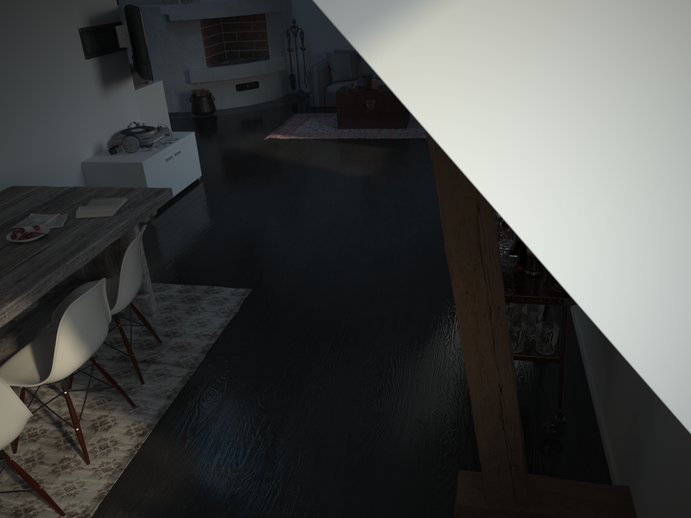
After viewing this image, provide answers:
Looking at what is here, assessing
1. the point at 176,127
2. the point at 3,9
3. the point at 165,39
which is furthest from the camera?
the point at 165,39

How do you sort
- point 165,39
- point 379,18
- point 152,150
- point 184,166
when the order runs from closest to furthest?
point 379,18 → point 152,150 → point 184,166 → point 165,39

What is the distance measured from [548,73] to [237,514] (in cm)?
217

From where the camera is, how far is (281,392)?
305cm

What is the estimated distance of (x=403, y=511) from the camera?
92.4 inches

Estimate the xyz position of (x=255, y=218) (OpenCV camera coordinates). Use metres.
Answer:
(-0.79, -0.36, 5.26)

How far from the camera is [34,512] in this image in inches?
96.0

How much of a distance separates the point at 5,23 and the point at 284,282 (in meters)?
2.85

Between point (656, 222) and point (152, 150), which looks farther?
point (152, 150)

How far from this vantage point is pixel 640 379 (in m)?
2.11

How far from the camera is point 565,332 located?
95.5 inches

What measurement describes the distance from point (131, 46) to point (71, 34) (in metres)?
0.81

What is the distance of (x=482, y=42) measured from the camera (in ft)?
2.44

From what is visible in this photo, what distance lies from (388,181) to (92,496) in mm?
4164

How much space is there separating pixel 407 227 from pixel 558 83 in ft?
13.6

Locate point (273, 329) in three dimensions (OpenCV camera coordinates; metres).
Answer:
(-0.43, 0.42, 3.60)

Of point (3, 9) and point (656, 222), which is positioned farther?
point (3, 9)

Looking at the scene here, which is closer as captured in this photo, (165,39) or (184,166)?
(184,166)

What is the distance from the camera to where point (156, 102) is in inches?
260

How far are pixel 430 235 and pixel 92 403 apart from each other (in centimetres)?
274

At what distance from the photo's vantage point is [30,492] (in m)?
2.53

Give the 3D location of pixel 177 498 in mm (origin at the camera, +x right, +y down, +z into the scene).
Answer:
(-695, 990, 2470)

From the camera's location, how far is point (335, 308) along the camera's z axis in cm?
378
